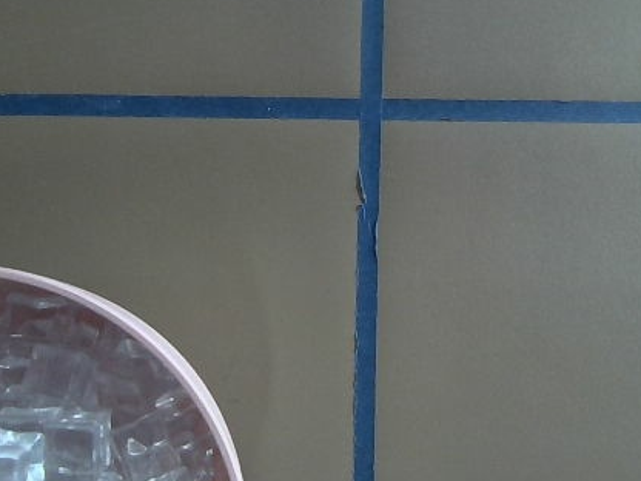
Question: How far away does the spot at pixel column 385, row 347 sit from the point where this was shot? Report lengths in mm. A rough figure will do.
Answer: 339 millimeters

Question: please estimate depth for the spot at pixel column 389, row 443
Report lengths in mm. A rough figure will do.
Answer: 341 millimeters

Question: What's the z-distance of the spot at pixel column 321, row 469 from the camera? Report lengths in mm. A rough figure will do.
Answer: 342 millimeters

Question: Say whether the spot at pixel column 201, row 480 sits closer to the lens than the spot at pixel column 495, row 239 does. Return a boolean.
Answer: true

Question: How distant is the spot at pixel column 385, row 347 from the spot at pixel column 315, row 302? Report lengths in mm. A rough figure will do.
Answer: 40 millimeters

